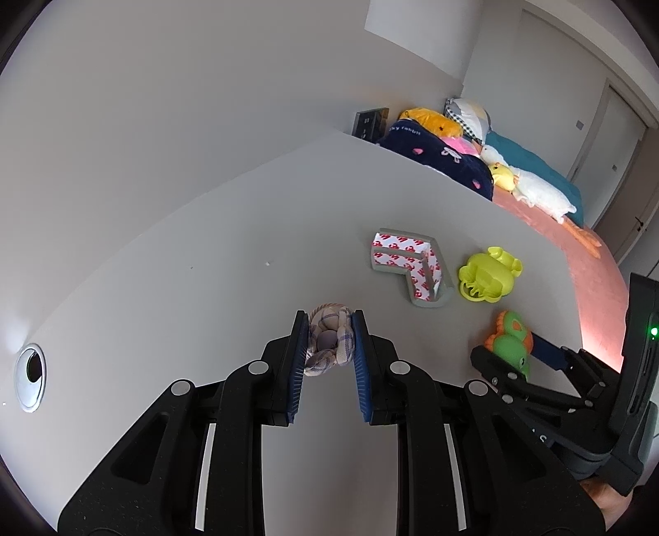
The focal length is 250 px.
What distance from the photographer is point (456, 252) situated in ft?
0.84

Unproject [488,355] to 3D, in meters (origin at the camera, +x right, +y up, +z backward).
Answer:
(0.113, -0.067, -0.149)

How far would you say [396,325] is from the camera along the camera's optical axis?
0.18 m

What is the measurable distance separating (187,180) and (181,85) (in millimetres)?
102

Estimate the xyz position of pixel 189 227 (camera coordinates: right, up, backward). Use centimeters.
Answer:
(-13.8, 3.4, -21.7)

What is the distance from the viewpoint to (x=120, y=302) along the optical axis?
0.15m

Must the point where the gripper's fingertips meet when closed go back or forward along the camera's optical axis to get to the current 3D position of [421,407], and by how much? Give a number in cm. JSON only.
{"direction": "back", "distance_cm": 7.2}

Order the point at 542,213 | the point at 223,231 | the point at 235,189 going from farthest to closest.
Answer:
the point at 542,213
the point at 235,189
the point at 223,231

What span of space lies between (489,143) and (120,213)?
1.98 m

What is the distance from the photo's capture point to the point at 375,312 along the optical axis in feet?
0.62

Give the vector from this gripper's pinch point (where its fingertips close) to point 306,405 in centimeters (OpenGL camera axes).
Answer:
(-1.5, -5.1, -0.6)

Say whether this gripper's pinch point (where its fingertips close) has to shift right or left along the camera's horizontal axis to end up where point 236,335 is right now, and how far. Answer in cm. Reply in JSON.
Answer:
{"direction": "left", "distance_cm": 6.4}

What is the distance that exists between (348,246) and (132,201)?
21.0 centimetres

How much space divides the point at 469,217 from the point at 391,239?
18.5 centimetres

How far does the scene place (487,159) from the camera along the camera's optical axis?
4.227 ft

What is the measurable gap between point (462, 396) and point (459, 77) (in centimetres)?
239.6

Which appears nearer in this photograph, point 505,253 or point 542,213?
point 505,253

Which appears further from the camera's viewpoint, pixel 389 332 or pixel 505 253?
pixel 505 253

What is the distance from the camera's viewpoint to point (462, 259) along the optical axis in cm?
25.2

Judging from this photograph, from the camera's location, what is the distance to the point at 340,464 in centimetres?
11.3

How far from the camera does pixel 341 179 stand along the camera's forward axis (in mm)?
319

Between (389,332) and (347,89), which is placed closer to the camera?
(389,332)

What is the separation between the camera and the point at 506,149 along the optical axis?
1.35 metres

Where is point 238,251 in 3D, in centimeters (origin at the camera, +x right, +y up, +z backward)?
(-8.0, 1.0, -20.9)

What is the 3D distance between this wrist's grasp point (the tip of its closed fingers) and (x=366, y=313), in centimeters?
6.4

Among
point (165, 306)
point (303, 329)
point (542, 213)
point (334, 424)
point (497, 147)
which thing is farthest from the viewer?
point (497, 147)

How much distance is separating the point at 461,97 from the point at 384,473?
3.04m
